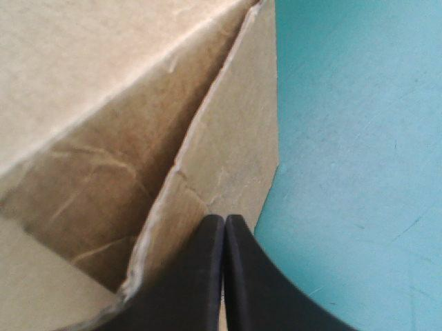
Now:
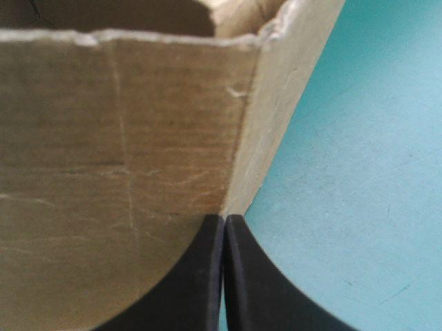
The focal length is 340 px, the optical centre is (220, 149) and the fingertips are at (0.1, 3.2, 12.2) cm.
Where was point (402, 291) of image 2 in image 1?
[415, 224]
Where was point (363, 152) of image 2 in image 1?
[364, 90]
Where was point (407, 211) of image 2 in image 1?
[415, 143]
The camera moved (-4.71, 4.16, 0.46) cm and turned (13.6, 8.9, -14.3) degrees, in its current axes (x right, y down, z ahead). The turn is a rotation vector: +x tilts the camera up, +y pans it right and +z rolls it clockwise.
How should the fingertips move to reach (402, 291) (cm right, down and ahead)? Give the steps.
Match in image 1: (415, 224)
Lens distortion: small
Corrected for the turn = (415, 224) rotated by (-13.6, -8.9, 14.3) degrees = (331, 348)
Parallax in x = 331 − 402 = -71 px
Pixels from centre = 331 − 220 = 111 px
Depth = (focal length × move right − pixels from centre × move ahead) / parallax = (340 × (-4.71) − 111 × 0.46) / (-71) = (-1601.4 − 51.06) / (-71) = -1652.46 / (-71) = 23.3 cm
Right of the camera = (x − centre x) × depth / focal length = (402 − 220) × 23.3 / 340 = 12.5 cm
Down from the camera = (y − centre y) × depth / focal length = (291 − 149) × 23.3 / 340 = 9.7 cm
From the fingertips = (right, down, depth) − fingertips = (12.5, 9.7, 23.3) − (0.1, 3.2, 12.2) = (12.4, 6.5, 11.1) cm
Between the fingers? no
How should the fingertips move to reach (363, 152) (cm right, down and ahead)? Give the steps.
Match in image 1: (364, 90)
Lens distortion: small
Corrected for the turn = (364, 90) rotated by (-13.6, -8.9, 14.3) degrees = (305, 201)
Parallax in x = 305 − 363 = -58 px
Pixels from centre = 305 − 220 = 85 px
Depth = (focal length × move right − pixels from centre × move ahead) / parallax = (340 × (-4.71) − 85 × 0.46) / (-58) = (-1601.4 − 39.1) / (-58) = -1640.5 / (-58) = 28.3 cm
Right of the camera = (x − centre x) × depth / focal length = (363 − 220) × 28.3 / 340 = 11.9 cm
Down from the camera = (y − centre y) × depth / focal length = (152 − 149) × 28.3 / 340 = 0.2 cm
From the fingertips = (right, down, depth) − fingertips = (11.9, 0.2, 28.3) − (0.1, 3.2, 12.2) = (11.8, -3.0, 16.1) cm
Between the fingers? no
